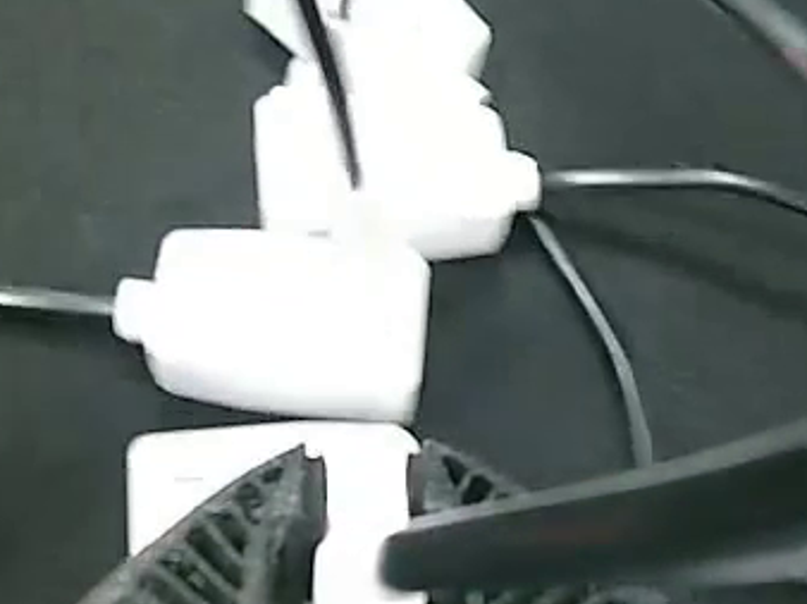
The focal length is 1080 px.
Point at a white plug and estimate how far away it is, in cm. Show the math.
Position in the image: (251, 318)
Edge pixels: (116, 311), (426, 331)
Apparent size = √((426 - 116)² + (331 - 311)²) = 311 px
Real size ≈ 5.9 cm
Distance from the camera = focal length × real size / apparent size = 1080 × 5.9 / 311 = 20.5 cm
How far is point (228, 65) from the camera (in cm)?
24.3
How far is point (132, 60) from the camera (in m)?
0.24
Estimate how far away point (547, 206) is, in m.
0.24
